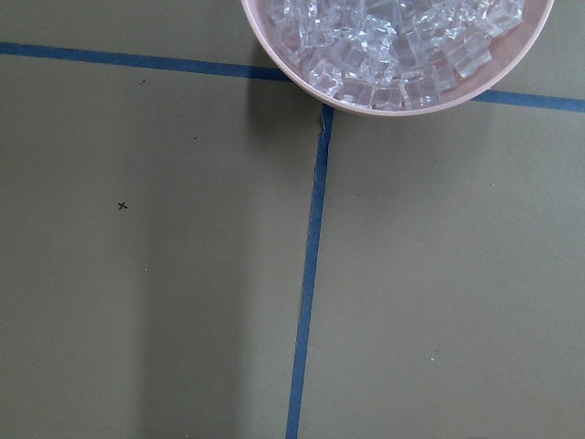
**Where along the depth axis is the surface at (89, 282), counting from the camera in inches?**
14.5

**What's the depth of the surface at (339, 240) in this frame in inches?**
14.3

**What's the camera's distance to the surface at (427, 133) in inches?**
14.2

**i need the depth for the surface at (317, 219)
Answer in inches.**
14.3

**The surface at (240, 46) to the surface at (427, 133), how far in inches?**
6.9

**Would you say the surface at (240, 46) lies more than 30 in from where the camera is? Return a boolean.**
false

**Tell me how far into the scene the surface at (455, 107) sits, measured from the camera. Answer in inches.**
14.1

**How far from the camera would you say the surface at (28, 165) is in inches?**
14.4

